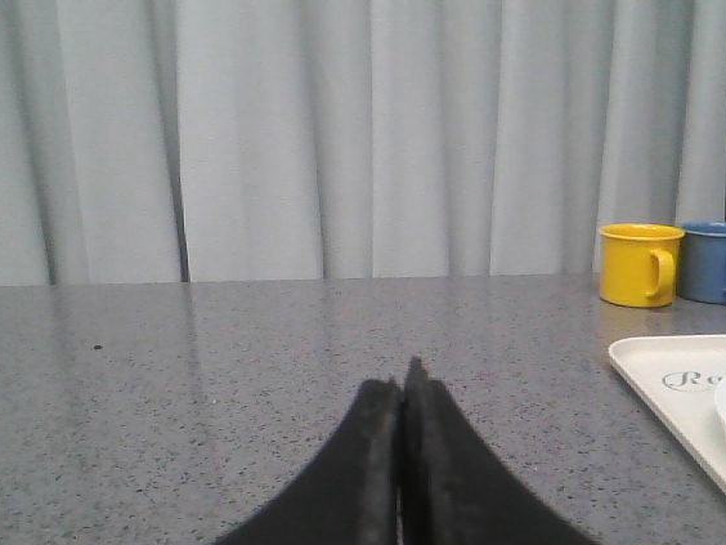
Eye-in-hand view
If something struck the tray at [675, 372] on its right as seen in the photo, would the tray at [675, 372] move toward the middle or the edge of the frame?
the middle
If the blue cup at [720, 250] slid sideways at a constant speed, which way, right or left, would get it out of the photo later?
left
